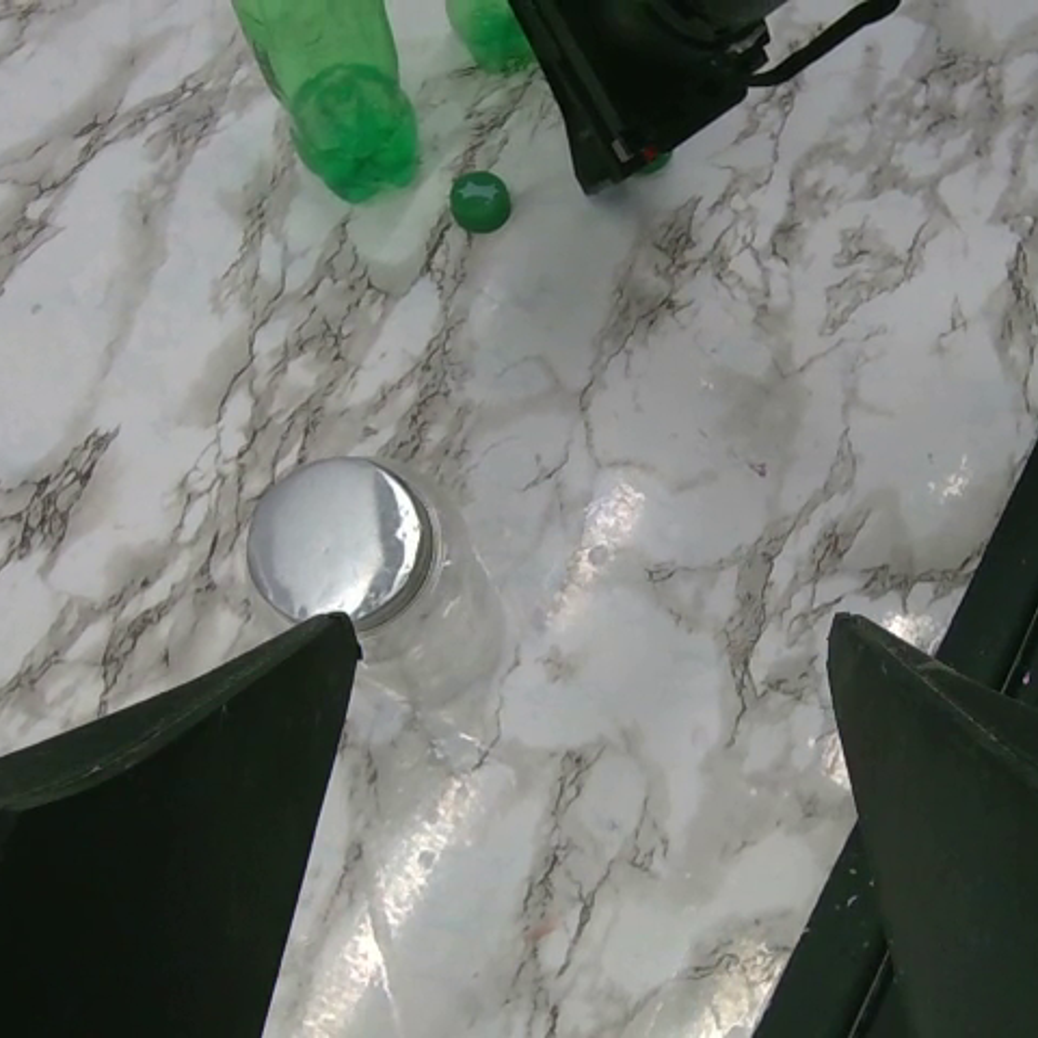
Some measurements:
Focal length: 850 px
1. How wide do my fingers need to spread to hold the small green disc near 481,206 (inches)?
1 in
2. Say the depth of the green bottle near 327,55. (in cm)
35 cm
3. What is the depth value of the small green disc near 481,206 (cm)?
42 cm
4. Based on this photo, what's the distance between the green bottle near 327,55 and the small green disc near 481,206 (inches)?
4 in
